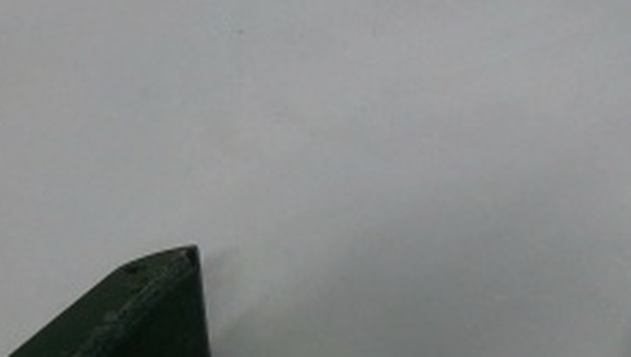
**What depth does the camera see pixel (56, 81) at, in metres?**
Around 0.146 m.

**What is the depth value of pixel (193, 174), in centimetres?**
Around 12.8 cm.

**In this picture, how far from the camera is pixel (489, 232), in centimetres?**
Around 11.1 cm.

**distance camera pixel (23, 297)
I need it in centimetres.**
Around 11.8 cm.

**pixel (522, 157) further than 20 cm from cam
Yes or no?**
No.

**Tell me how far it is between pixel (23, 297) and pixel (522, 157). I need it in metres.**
Around 0.100 m.

